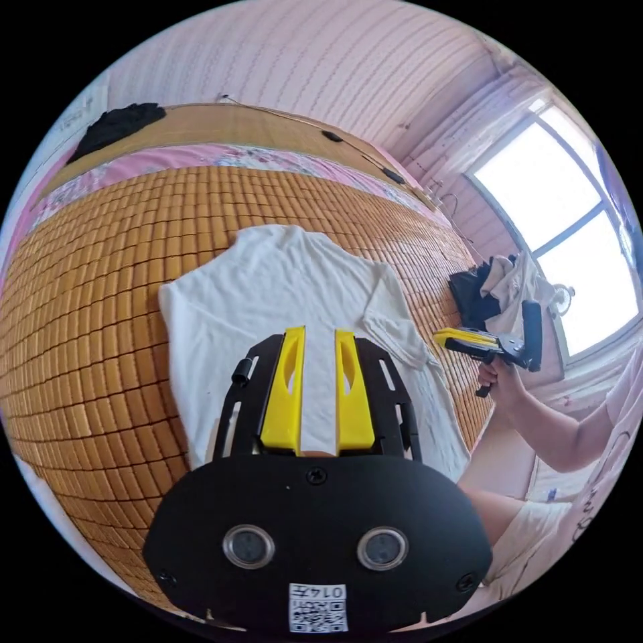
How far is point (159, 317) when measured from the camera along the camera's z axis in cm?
16.7

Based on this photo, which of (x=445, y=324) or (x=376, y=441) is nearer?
(x=376, y=441)

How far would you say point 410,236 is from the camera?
0.547m

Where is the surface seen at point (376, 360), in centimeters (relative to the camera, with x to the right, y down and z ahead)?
(2.6, 1.7, 9.4)

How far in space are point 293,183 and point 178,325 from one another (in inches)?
16.09

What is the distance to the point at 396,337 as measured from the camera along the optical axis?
328 mm

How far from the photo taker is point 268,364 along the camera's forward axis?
8.9 centimetres

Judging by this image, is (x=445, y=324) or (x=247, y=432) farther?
(x=445, y=324)

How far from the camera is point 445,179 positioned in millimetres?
1208

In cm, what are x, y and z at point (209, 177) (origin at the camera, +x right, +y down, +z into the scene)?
(-23.5, -30.8, 26.9)

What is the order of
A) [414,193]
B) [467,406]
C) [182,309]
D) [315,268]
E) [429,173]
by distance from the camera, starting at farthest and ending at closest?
[429,173] → [414,193] → [467,406] → [315,268] → [182,309]

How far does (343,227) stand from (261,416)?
41.0cm

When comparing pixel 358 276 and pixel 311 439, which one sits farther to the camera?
pixel 358 276

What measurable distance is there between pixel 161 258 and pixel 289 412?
0.883ft

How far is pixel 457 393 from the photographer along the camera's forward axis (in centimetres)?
37.1

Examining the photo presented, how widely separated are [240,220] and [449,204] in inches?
75.94

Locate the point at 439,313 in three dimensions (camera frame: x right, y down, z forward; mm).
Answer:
(309, -40, 450)

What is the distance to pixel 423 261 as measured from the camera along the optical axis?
0.514 meters

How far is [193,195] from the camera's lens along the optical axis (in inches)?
9.37

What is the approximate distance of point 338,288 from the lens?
30.2 centimetres

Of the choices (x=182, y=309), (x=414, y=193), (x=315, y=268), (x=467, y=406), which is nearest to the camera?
(x=182, y=309)

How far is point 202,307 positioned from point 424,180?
2083 millimetres

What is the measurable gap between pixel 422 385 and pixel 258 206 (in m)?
0.455
